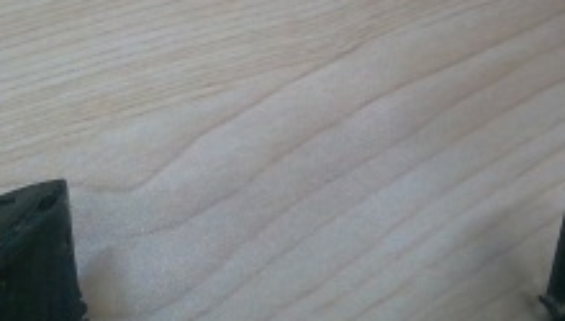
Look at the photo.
What is the depth value of point column 473, row 101, in m?
Around 0.161 m.

Identify the one closer to the camera: point column 98, row 317 or point column 245, row 168.
Point column 98, row 317.

From where this photo was taken, how far away is point column 24, row 160, in m?
Around 0.141 m.

